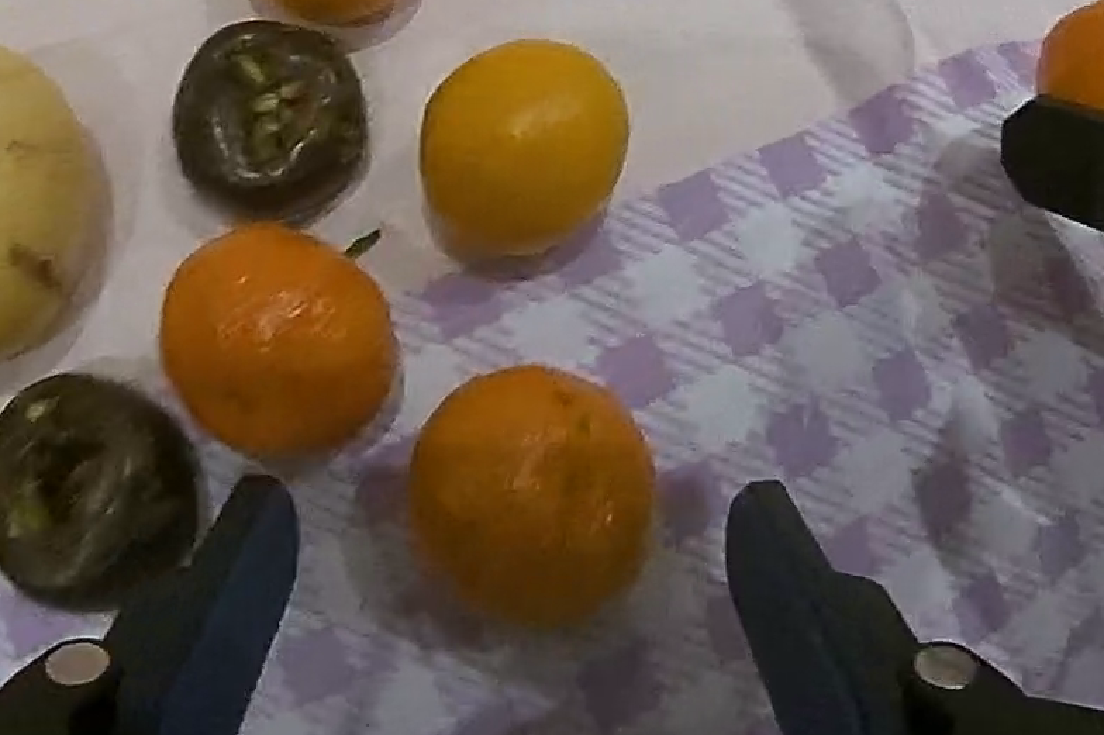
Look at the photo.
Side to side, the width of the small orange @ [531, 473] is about 38 millimeters.
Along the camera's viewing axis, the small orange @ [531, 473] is 125 millimeters out.
